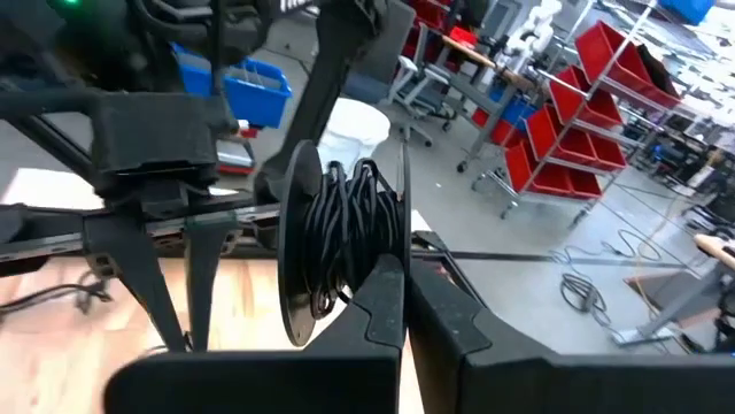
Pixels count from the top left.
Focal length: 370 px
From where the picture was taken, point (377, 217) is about 12.2cm away.
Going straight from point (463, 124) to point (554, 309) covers 284.8cm.
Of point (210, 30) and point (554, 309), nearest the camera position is point (210, 30).
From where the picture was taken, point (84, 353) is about 39.1cm away.
